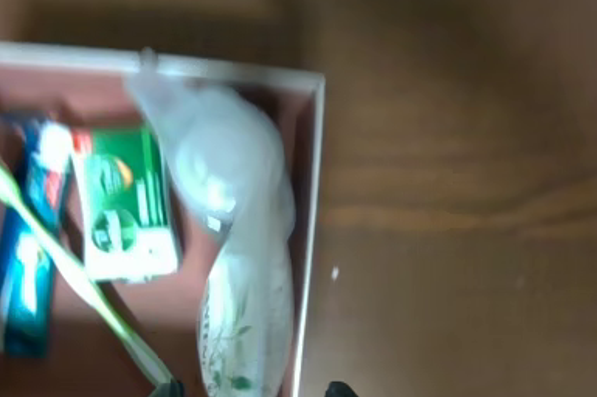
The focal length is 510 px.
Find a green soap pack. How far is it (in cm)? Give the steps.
Location: (121, 172)
Endpoints: (118, 129), (135, 280)
Apparent size = √((135 − 118)² + (280 − 129)²) = 152 px
Physical size ≈ 8.9 cm
Depth = focal length × physical size ÷ apparent size = 510 × 8.9 ÷ 152 = 29.9 cm
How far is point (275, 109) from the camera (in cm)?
26.4
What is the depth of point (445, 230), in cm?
32.9
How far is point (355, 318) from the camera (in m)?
0.332
